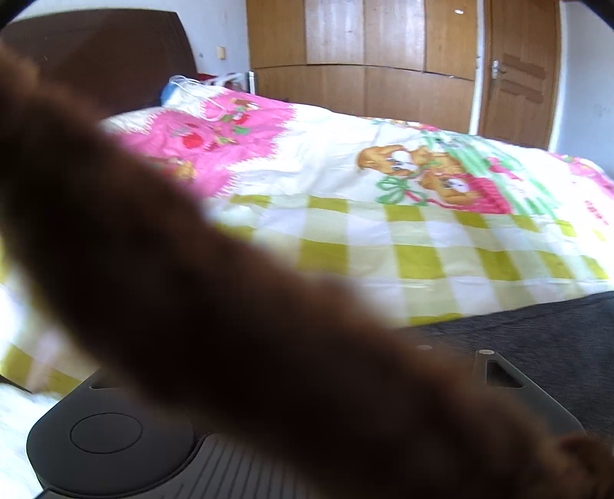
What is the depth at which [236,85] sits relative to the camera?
1.264 meters

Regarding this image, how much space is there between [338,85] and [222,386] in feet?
7.158

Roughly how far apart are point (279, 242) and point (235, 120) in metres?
0.662

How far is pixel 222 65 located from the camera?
142.8cm

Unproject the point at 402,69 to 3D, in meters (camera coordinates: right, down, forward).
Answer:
(0.651, -1.376, 1.625)

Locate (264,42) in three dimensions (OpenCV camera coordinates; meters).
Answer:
(-0.336, -1.640, 1.644)

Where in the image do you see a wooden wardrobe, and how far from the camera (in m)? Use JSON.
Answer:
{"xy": [365, 58], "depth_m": 1.624}

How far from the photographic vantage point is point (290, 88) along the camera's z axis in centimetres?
185.6

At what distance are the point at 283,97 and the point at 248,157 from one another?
169.4cm

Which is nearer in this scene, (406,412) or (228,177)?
(406,412)

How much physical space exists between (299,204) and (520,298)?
1.033 feet

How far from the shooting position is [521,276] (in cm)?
28.4

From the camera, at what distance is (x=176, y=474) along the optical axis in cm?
4.0

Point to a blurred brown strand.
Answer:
[230, 326]

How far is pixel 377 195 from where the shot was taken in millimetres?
450

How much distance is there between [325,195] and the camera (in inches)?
17.30

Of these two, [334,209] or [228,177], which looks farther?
[228,177]

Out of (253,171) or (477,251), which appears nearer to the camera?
(477,251)

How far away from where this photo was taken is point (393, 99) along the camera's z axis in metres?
1.779
